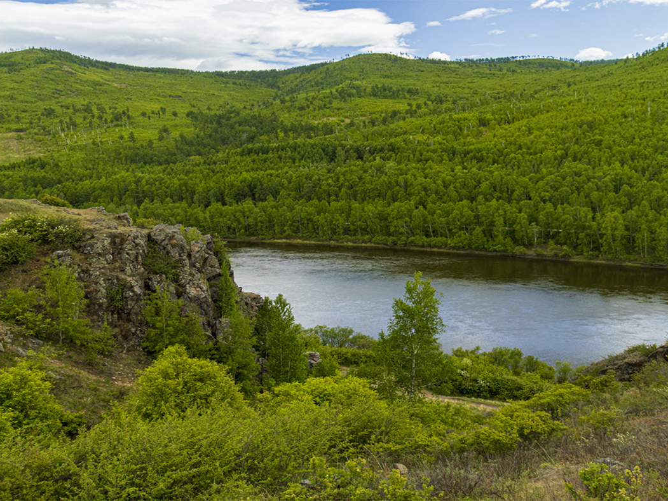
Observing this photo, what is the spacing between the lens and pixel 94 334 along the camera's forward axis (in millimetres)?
25995

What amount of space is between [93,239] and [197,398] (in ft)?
62.1

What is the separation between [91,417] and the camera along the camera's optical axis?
61.9 ft

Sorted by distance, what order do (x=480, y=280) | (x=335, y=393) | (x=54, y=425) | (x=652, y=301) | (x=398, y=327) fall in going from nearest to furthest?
(x=54, y=425) → (x=335, y=393) → (x=398, y=327) → (x=652, y=301) → (x=480, y=280)

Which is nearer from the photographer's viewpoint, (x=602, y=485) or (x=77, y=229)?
(x=602, y=485)

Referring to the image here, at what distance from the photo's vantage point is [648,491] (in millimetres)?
9421

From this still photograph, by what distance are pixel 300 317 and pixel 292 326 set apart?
2239 cm

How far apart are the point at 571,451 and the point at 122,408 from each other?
53.3 ft

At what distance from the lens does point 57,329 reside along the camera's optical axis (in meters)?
25.2

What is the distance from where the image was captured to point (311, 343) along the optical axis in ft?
156

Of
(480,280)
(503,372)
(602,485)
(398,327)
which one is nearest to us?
(602,485)

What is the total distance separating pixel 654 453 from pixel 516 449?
391 cm

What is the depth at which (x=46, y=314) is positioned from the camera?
85.5 feet

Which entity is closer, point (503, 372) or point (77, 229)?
point (77, 229)

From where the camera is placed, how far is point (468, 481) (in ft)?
35.4

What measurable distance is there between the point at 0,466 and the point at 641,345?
42.8 meters

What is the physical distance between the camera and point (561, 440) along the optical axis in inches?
571

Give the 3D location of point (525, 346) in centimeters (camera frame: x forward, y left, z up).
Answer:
(5143, -2124, -1071)

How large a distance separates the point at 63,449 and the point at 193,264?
2508 cm

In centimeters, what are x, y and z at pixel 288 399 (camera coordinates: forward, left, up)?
(2154, 216, -707)

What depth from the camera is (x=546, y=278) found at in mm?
78172

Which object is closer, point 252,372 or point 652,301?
point 252,372

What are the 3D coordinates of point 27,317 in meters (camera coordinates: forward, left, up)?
(24.55, 16.91, -3.70)
